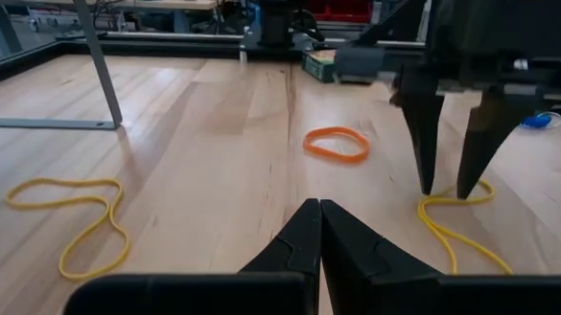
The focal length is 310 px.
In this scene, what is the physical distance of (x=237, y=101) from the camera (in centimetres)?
38.4

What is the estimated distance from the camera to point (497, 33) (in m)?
0.150

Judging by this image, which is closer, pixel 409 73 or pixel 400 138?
pixel 409 73

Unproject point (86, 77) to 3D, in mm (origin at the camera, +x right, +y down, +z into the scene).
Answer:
(-275, -115, 451)

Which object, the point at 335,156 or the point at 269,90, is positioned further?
the point at 269,90

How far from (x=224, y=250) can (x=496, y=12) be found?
0.194 m

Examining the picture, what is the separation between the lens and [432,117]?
0.209 m

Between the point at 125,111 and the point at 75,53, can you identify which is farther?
the point at 75,53

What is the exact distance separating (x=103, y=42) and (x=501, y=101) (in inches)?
23.49

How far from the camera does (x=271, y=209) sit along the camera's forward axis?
8.78 inches

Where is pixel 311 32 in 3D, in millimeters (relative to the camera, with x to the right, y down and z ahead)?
(56, -228, 565)

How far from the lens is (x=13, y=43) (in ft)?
7.065

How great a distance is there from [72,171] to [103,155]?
28 mm

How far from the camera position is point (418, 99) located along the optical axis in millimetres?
205

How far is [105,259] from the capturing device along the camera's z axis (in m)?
0.185

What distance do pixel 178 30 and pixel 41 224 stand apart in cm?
196.9

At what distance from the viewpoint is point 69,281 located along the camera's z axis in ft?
0.567

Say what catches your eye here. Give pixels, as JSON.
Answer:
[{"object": "orange band", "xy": [339, 156]}]
